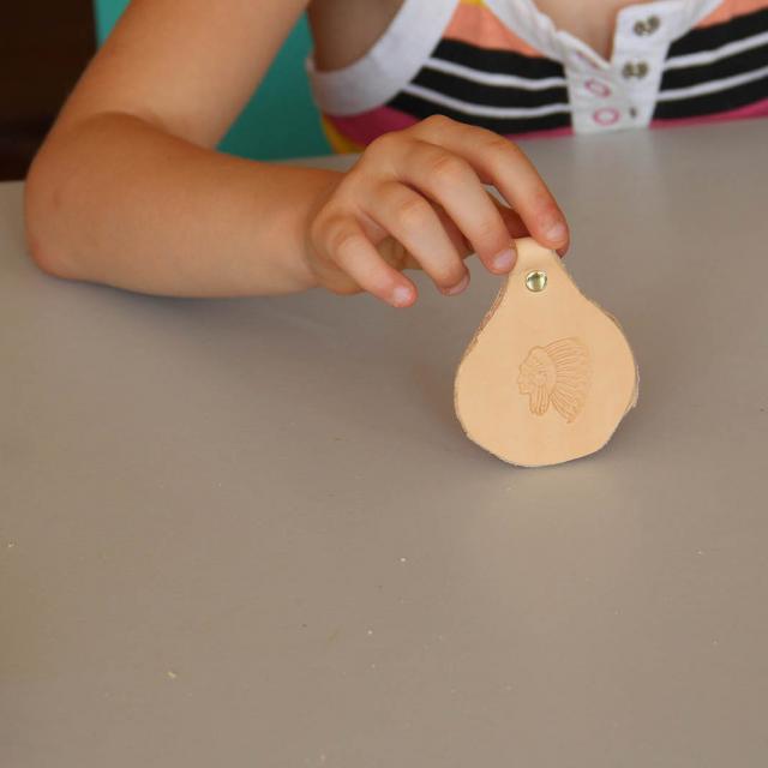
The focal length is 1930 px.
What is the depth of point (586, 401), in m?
0.72
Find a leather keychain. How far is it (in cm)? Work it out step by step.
Location: (544, 367)
Edges: (541, 466), (549, 250)
Apparent span = √((549 - 541)² + (466 - 250)²) = 216 px
Real span ≈ 8.1 cm
Distance from the camera = focal length · real span / apparent span = 1930 · 8.1 / 216 = 72.4 cm
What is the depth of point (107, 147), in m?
0.93
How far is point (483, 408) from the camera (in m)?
0.72
